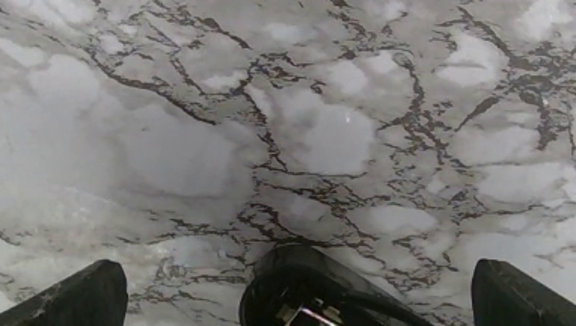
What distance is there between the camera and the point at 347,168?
19.2cm

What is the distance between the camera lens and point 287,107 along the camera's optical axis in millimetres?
186

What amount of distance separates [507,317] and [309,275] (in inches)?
2.64

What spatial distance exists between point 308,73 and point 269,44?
0.01m

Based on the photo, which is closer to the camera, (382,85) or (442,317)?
(382,85)

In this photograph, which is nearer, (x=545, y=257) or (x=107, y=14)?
(x=107, y=14)

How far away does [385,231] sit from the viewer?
7.77 inches

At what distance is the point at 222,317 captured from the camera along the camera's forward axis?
0.661ft

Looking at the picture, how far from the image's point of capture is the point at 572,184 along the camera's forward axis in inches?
7.75

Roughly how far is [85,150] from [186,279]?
1.88 inches

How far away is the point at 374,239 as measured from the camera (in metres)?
0.20

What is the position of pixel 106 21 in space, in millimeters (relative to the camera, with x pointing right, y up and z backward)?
(-48, 37, -178)

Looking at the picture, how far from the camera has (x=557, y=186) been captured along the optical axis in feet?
0.65

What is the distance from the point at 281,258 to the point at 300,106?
0.04 meters

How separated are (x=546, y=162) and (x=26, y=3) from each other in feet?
0.50

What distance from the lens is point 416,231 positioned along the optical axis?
0.649 ft

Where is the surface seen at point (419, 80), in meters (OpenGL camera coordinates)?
(0.038, 0.023, -0.186)

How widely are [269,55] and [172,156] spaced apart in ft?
0.13

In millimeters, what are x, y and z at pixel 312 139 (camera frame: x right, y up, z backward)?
(7, 7, -189)

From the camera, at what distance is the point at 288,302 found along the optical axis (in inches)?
6.78
